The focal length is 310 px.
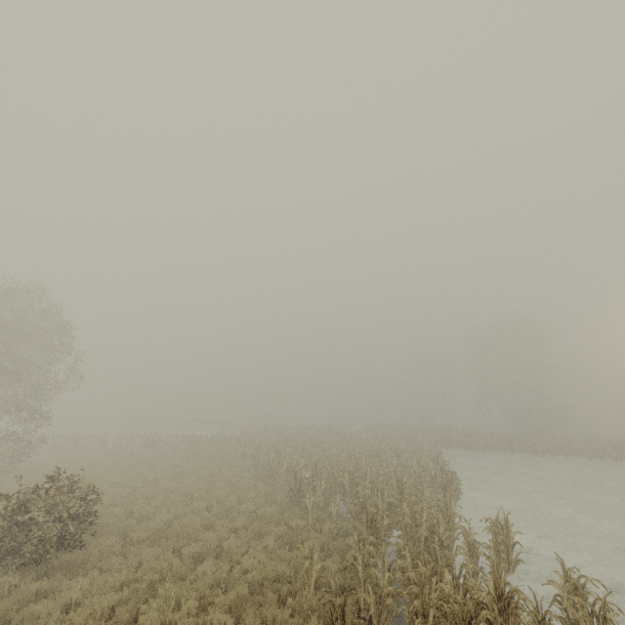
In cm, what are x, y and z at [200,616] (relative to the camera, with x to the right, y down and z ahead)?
(-258, 703, 722)

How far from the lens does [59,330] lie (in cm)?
2075

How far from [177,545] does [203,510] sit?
138 inches

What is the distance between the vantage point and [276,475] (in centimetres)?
1889

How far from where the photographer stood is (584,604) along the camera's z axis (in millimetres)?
5863

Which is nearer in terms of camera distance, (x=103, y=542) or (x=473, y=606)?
(x=473, y=606)

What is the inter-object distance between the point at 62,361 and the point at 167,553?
1667 cm

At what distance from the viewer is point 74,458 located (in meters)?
24.5

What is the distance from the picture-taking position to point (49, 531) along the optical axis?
351 inches

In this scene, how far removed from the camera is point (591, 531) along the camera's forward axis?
13.3 metres

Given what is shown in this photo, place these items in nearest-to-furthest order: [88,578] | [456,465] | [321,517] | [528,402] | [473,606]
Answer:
[473,606], [88,578], [321,517], [456,465], [528,402]

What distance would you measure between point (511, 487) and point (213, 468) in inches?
777

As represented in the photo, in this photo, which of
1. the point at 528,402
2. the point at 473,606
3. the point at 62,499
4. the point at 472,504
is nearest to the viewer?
the point at 473,606

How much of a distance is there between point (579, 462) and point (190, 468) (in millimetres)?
33661

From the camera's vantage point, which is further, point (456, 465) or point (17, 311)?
point (456, 465)

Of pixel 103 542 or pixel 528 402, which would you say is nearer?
pixel 103 542

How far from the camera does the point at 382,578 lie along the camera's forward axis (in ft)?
23.3

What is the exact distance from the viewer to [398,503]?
12062 millimetres

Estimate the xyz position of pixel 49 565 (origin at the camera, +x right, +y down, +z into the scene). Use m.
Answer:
(-7.49, 7.22, 8.90)

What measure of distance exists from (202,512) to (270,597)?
6.63 meters
